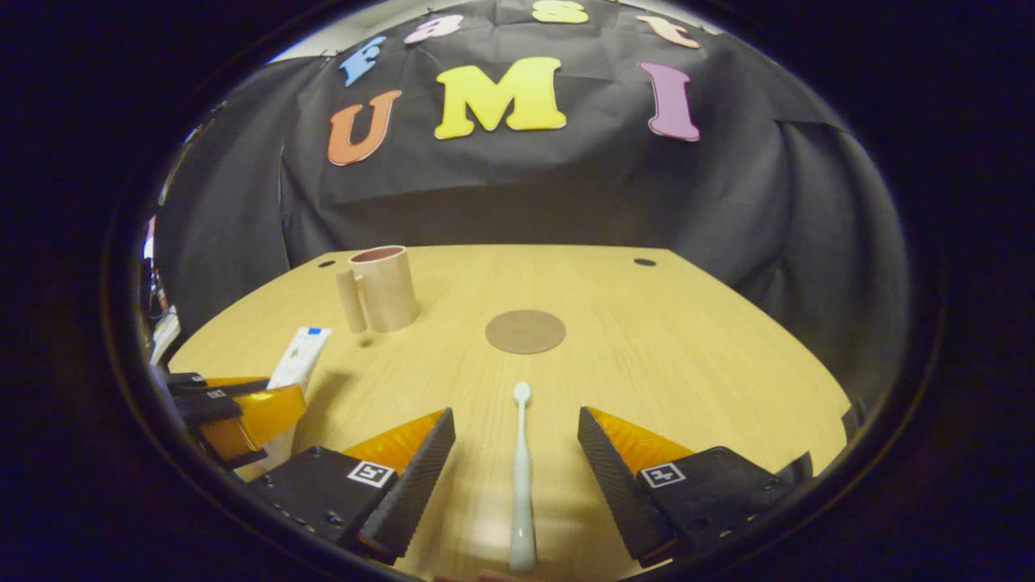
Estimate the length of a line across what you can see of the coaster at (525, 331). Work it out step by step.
Actual span ≈ 9.5 cm
Edge pixels: (485, 332), (565, 332)
Span in the image = 565 - 485 = 80 px
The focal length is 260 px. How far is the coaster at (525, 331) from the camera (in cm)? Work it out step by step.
Depth = focal length · actual span / span in the image = 260 · 9.5 / 80 = 30.9 cm
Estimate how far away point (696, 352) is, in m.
0.246
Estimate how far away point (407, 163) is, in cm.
60.6
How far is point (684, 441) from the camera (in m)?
0.143
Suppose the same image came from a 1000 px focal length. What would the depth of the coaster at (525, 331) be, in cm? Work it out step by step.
Depth = focal length · actual span / span in the image = 1000 · 9.5 / 80 = 118.8 cm
